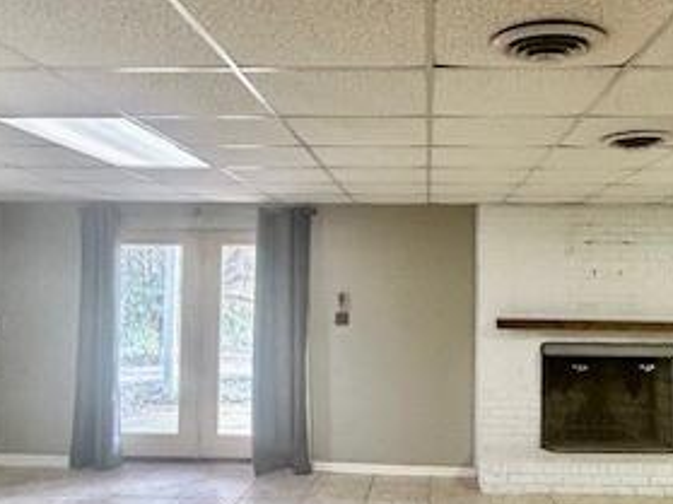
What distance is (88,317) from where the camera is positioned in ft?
21.4

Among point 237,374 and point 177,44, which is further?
point 237,374

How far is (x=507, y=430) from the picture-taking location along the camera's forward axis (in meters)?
5.86

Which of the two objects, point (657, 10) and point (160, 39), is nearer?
point (657, 10)

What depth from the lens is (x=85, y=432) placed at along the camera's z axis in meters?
6.51

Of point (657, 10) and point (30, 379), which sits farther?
point (30, 379)

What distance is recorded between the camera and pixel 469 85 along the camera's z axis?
7.78 feet

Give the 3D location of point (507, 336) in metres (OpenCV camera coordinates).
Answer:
(1.53, 0.75, 5.94)

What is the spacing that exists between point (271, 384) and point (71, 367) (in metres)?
1.94

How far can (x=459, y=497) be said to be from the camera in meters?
5.43

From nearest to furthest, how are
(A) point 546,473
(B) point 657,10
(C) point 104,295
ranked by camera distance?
(B) point 657,10 < (A) point 546,473 < (C) point 104,295

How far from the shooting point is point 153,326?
22.2 ft

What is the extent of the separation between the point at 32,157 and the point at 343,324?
3.04 metres

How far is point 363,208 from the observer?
20.8ft

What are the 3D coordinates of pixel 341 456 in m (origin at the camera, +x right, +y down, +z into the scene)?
(0.08, 1.87, 6.28)

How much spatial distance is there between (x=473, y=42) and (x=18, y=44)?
4.37 ft

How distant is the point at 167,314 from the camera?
6.78 m

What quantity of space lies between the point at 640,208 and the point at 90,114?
464cm

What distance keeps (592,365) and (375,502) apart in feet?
7.35

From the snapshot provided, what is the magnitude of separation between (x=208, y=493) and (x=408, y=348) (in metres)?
2.07

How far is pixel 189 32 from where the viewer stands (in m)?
1.99

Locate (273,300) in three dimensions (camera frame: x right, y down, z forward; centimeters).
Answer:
(-53, 44, 631)

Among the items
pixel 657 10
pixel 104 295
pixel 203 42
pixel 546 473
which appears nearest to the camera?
pixel 657 10
